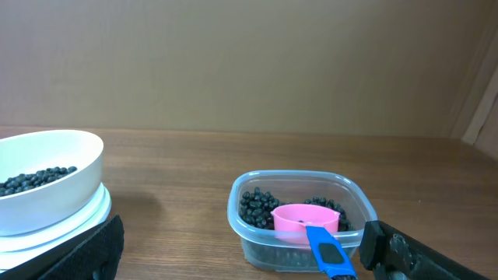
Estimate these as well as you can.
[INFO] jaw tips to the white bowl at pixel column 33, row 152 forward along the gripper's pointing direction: 0.245 m
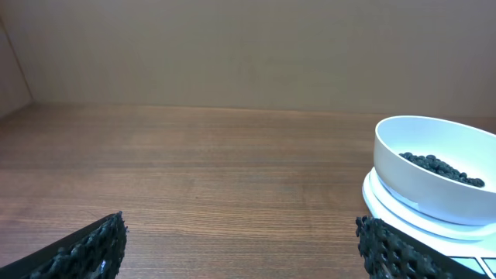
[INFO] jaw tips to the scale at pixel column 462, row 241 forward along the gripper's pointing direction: 0.121 m
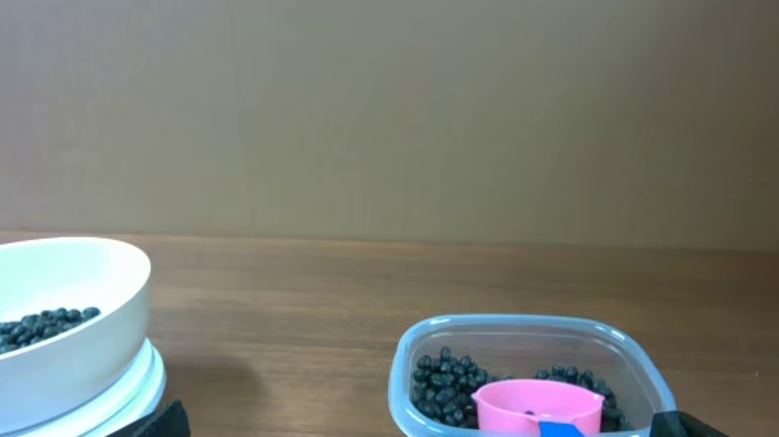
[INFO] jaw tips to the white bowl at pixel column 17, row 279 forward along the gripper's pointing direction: 0.245 m
